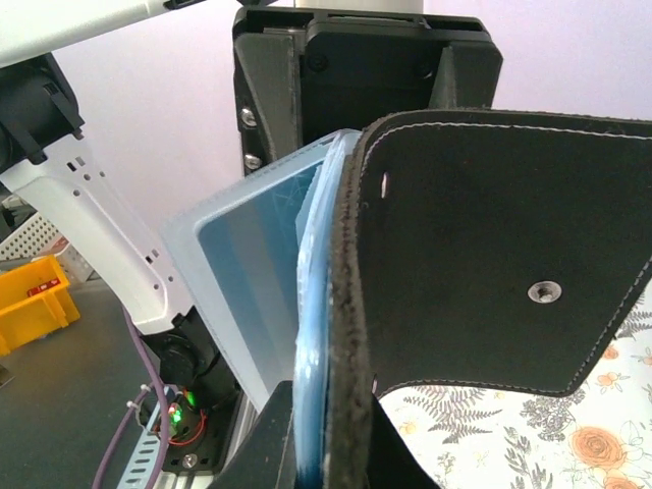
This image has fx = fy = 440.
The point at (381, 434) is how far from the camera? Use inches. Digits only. 2.6
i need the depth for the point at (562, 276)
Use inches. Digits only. 4.7
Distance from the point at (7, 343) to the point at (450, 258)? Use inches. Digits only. 31.4
